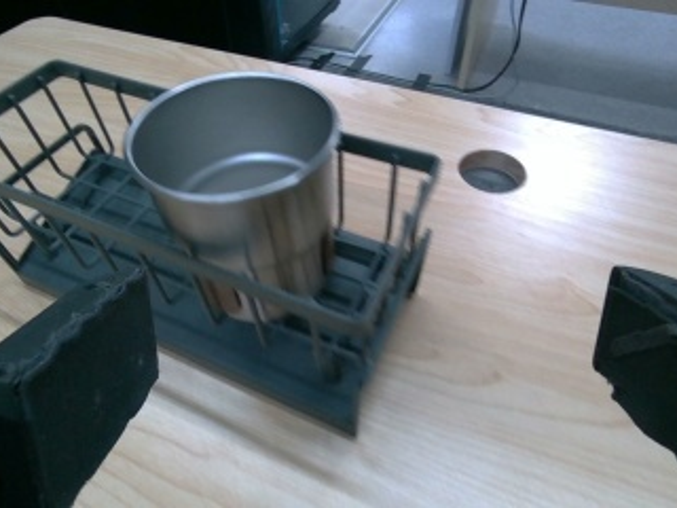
Question: Is point (56,75) or is the shiny metal cup at pixel (238,212) the farther one from the camera?
Answer: point (56,75)

Question: Calculate the distance from point (79,358) to the shiny metal cup at pixel (238,212).
Answer: approximately 3.5 inches

Question: Find out if point (485,432) is farther than 20 inches from the camera
Answer yes or no.
Answer: no

